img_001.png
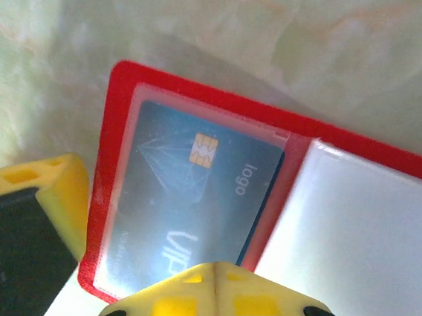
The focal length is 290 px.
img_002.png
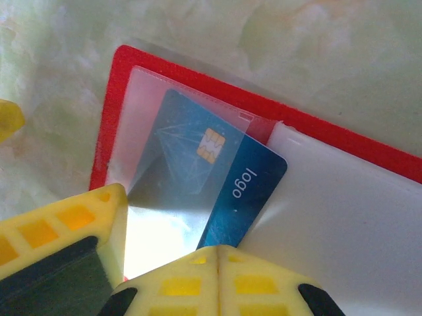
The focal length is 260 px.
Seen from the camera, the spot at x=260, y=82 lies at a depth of 9.0 cm.
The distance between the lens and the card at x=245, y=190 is 9.2 cm.
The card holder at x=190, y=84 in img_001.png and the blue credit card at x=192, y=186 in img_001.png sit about 3.6 cm from each other.
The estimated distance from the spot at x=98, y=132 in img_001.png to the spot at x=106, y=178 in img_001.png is 4.5 cm.
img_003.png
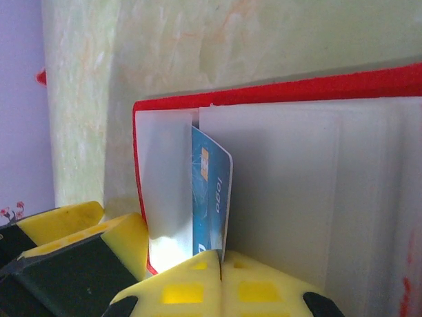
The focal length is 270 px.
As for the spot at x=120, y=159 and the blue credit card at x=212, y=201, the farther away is the spot at x=120, y=159.
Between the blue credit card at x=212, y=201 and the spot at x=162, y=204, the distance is 5.7 cm.
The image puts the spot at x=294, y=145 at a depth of 7.5 cm.
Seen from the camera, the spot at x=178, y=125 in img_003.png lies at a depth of 12.6 cm.
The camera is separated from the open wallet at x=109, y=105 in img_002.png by 11.7 cm.
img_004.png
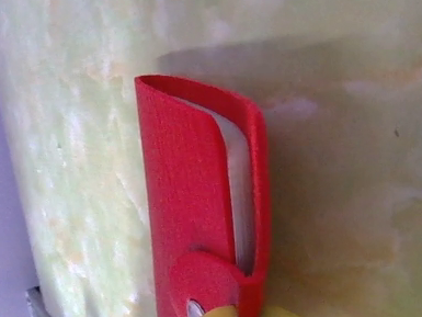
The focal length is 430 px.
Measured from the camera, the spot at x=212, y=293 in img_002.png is 6.1 cm away.
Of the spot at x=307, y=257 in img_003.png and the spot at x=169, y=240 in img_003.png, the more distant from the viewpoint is the spot at x=169, y=240 in img_003.png.
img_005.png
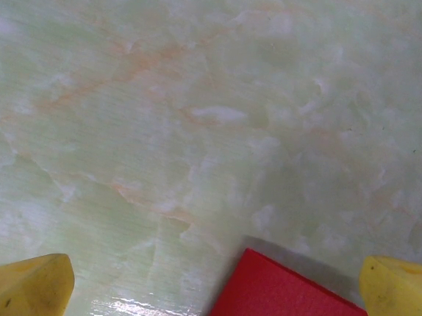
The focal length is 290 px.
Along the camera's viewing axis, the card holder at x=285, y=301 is 15.2 cm out.
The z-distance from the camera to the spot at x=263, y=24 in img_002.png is 8.7 cm.
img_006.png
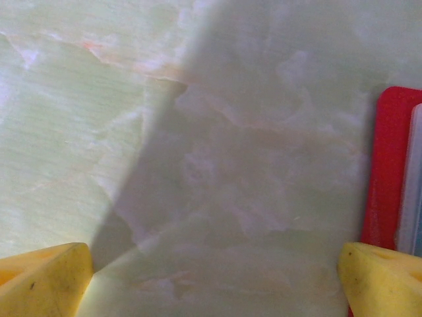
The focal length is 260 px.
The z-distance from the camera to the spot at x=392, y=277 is 6.7 cm.
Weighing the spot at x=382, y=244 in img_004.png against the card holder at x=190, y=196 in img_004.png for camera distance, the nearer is the spot at x=382, y=244 in img_004.png.
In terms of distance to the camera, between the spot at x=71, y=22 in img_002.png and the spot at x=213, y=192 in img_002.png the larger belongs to the spot at x=71, y=22 in img_002.png.
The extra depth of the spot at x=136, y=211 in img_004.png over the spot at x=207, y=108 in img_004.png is 7.7 cm.
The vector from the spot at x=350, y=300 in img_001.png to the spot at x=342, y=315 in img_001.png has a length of 0.7 cm.
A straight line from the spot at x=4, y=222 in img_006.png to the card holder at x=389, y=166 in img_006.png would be 14.5 cm long.
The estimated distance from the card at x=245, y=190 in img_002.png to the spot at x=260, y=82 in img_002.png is 3.9 cm.
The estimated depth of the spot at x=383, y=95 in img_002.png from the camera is 7.4 cm.
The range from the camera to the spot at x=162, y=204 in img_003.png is 14.8 cm.
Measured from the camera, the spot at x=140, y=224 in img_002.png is 12.0 cm away.
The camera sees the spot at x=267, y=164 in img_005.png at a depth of 16.3 cm.
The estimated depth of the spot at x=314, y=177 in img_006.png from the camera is 9.6 cm.
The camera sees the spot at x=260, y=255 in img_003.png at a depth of 9.0 cm.
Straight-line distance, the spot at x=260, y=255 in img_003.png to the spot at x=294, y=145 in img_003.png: 4.0 cm.
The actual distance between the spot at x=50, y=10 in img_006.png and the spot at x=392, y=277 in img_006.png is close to 14.6 cm.
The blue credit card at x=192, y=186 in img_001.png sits 10.6 cm from the camera.
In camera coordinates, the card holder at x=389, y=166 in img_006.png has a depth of 9.5 cm.
